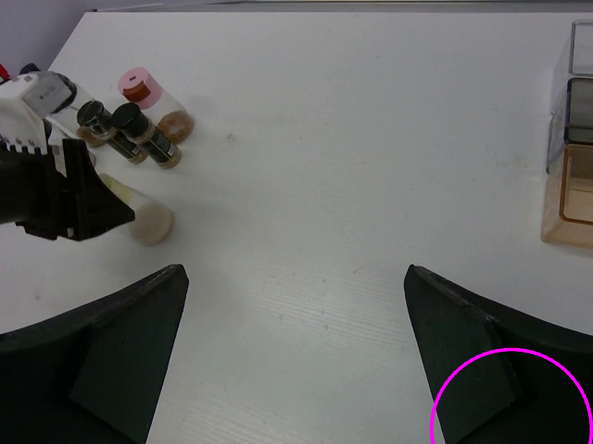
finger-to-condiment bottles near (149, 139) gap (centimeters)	40.6
